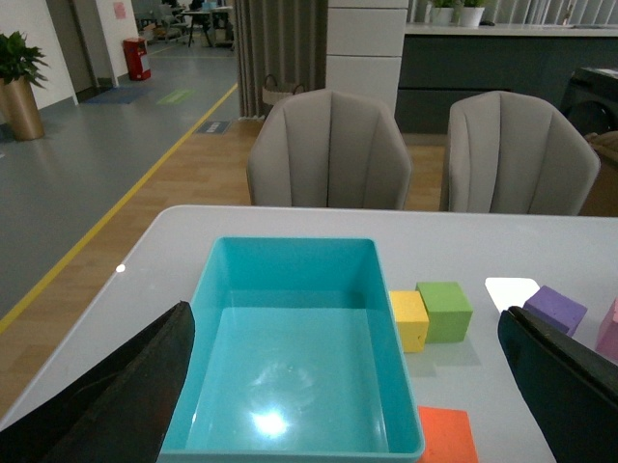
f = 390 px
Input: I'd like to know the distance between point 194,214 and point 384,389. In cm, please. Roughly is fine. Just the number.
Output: 62
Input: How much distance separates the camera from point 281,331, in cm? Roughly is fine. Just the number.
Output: 57
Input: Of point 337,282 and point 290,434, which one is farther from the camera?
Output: point 337,282
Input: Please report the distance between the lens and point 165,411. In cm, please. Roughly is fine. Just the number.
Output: 9
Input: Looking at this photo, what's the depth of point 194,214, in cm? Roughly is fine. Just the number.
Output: 90
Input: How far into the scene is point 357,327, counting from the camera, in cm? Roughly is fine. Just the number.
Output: 57
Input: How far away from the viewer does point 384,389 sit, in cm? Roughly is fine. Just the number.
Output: 45
